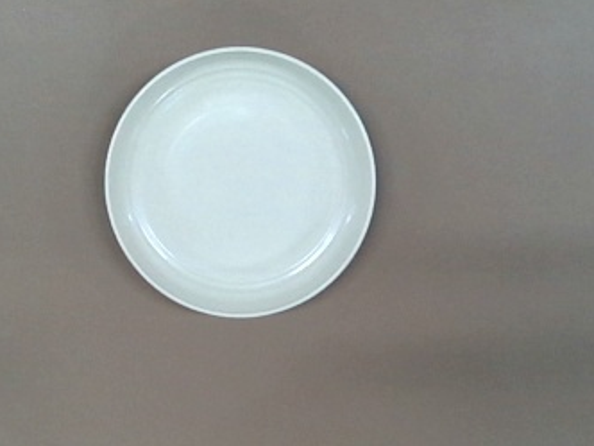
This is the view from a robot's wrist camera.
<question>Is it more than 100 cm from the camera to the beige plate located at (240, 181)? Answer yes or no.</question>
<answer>No</answer>
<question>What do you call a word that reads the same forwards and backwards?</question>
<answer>A palindrome</answer>
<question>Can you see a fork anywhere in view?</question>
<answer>No, there's no fork.</answer>
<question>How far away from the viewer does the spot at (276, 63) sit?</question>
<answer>50.0 cm</answer>
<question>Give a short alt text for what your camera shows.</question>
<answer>A round, pale plate sits empty on a plain brownish-grey surface.</answer>
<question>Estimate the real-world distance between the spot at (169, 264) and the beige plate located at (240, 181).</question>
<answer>8.4 cm</answer>
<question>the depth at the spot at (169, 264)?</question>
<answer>53.0 cm</answer>
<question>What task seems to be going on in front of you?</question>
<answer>Unclear, perhaps picking up a plate</answer>
